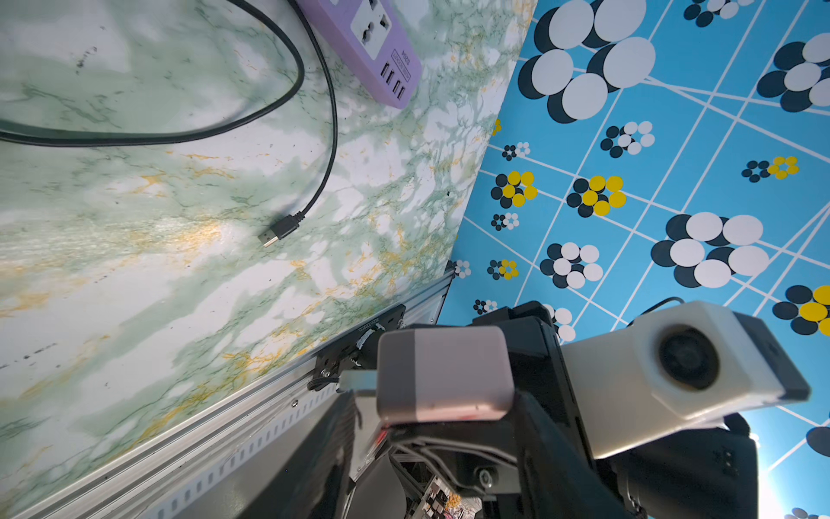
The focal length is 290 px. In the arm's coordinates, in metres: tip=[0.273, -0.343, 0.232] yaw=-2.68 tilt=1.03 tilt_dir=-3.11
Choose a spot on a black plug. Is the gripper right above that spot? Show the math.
Black plug: at (286, 224)
Spot straight below the gripper: (425, 406)
Error right in the picture ≈ 0.065 m (as if seen from straight overhead; perspective puts the point's pixel left of the landing spot)
Error up in the picture ≈ -0.076 m (as if seen from straight overhead; perspective puts the point's pixel above the landing spot)
Picture right, in the arm's axes = (cos(yaw), sin(yaw)) = (cos(-2.68), sin(-2.68)) = (-0.895, -0.445)
Picture up, in the arm's axes = (-sin(yaw), cos(yaw)) = (0.445, -0.895)
Move = error right × picture right + error up × picture up = 0.065 × (-0.895, -0.445) + (-0.076) × (0.445, -0.895) = (-0.092, 0.039) m
Goal = tip + move = (0.273, -0.343) + (-0.092, 0.039) = (0.181, -0.304) m
Distance to move = √((-0.092)² + 0.039²) = 0.100 m
Lined up (within 0.02 m)? 0.100 ≥ 0.02, so no
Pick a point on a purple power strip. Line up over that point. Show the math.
Purple power strip: at (359, 26)
Spot straight below the gripper: (425, 406)
Error right in the picture ≈ 0.164 m (as if seen from straight overhead; perspective puts the point's pixel left of the landing spot)
Error up in the picture ≈ 0.048 m
Picture right, in the arm's axes = (cos(yaw), sin(yaw)) = (cos(-2.68), sin(-2.68)) = (-0.895, -0.445)
Picture up, in the arm's axes = (-sin(yaw), cos(yaw)) = (0.445, -0.895)
Move = error right × picture right + error up × picture up = 0.164 × (-0.895, -0.445) + 0.048 × (0.445, -0.895) = (-0.125, -0.116) m
Goal = tip + move = (0.273, -0.343) + (-0.125, -0.116) = (0.148, -0.459) m
Distance to move = √((-0.125)² + (-0.116)²) = 0.171 m
Lined up already (within 0.02 m)? 0.171 ≥ 0.02, so no
